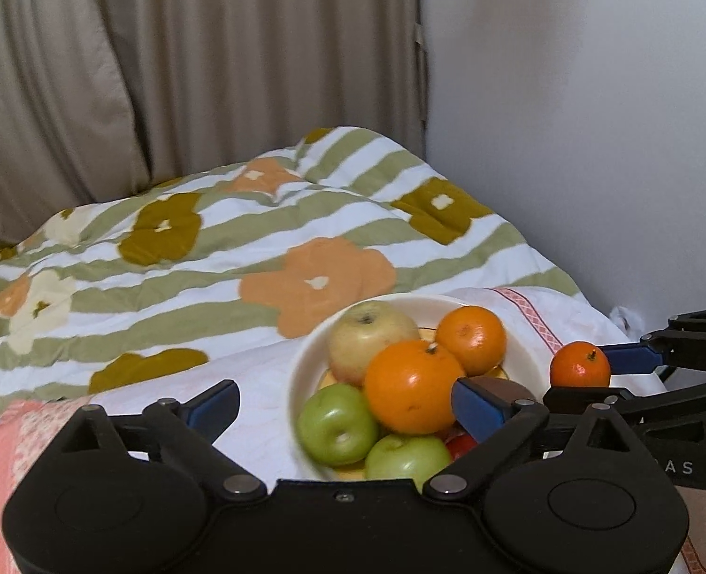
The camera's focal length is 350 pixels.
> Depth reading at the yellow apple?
232 millimeters
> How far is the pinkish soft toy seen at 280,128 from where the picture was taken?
Can't see any pinkish soft toy
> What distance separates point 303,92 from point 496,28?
695 millimeters
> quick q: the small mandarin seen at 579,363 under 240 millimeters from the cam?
Yes
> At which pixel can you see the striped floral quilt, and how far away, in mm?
257,241, 723 millimeters
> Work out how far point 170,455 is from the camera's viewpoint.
69 millimeters
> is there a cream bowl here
Yes
